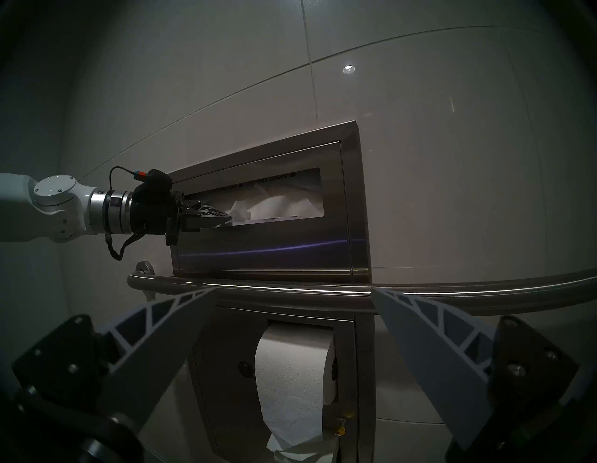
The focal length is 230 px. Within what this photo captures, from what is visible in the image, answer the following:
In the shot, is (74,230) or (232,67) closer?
(74,230)

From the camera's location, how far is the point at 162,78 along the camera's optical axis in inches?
20.33

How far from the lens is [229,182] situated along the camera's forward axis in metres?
0.43

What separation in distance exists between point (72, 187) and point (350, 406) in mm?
569

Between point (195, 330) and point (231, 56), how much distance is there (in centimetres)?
52.0

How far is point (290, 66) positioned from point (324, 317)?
42.3 centimetres

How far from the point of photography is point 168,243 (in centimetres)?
34.9

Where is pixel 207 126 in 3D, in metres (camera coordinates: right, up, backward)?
(-0.182, 0.215, -0.451)

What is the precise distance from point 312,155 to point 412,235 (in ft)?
0.62

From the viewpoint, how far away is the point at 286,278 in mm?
387

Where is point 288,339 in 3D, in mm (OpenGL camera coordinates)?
(-10, -176, -355)

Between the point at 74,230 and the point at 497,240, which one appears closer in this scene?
the point at 497,240

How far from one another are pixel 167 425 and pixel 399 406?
2.554ft

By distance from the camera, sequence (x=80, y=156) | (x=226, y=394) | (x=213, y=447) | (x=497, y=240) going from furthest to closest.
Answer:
1. (x=80, y=156)
2. (x=213, y=447)
3. (x=226, y=394)
4. (x=497, y=240)

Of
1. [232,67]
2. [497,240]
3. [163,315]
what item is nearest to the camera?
[163,315]

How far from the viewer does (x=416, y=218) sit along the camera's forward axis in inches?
11.77

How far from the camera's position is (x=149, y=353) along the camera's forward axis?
6.2 cm

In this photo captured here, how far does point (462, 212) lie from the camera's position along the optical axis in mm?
273

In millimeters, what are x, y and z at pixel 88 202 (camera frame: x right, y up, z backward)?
(-329, 44, -314)

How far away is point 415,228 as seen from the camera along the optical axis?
300 mm

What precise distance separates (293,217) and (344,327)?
7.43 inches

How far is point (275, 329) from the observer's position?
1.243ft

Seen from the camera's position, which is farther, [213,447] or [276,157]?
[213,447]
